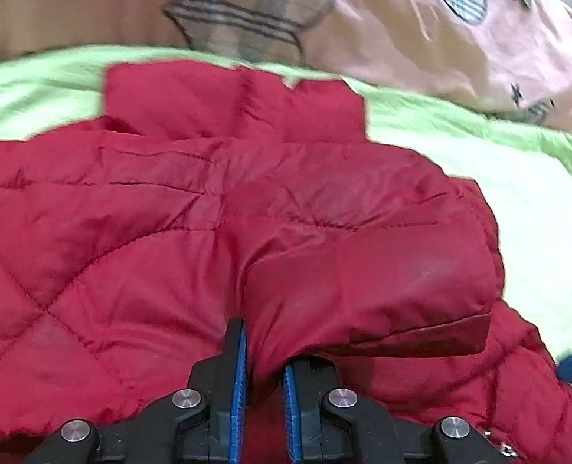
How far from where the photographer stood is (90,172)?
184 millimetres

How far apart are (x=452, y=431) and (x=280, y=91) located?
0.34 m

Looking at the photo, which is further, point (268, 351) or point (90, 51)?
point (90, 51)

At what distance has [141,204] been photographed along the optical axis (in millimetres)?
178

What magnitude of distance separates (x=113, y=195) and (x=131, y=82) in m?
0.17

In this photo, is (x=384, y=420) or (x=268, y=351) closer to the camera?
(x=384, y=420)

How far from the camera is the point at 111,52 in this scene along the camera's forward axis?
35.2 centimetres

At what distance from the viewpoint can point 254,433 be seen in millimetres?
137

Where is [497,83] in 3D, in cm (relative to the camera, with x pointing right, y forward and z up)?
(40.6, 57.0, 27.8)

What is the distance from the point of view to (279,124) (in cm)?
33.9

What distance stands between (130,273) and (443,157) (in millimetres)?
461

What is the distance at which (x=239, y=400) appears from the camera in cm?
8.1

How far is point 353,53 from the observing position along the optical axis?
47.7 centimetres

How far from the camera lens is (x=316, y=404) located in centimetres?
8.1

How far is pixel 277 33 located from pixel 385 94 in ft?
0.62

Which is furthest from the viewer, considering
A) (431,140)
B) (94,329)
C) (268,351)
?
(431,140)

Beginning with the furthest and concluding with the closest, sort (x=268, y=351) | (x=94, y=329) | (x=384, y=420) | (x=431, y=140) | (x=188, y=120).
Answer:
(x=431, y=140)
(x=188, y=120)
(x=94, y=329)
(x=268, y=351)
(x=384, y=420)

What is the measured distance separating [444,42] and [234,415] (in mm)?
608

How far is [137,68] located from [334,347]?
31.0cm

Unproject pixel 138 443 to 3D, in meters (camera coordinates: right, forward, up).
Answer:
(-0.029, 0.061, -0.043)

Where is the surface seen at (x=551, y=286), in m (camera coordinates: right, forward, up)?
(0.309, 0.340, -0.063)

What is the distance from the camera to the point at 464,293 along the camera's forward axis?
10.8cm

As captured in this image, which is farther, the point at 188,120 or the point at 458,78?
the point at 458,78
